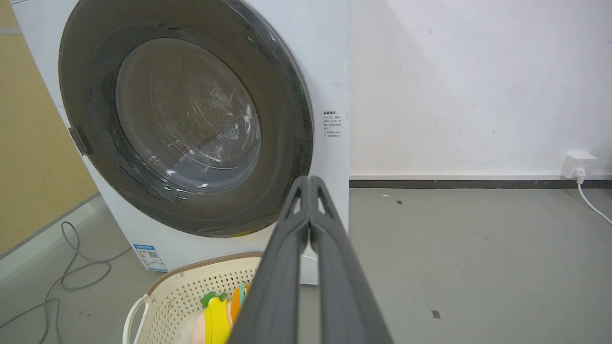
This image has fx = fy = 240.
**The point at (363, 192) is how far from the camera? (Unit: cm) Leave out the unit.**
102.9

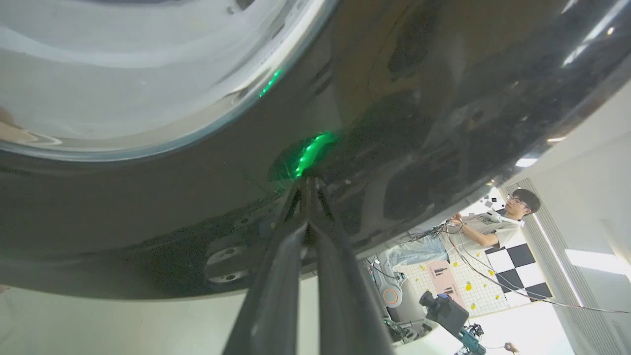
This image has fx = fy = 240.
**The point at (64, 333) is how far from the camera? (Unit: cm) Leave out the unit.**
35.8

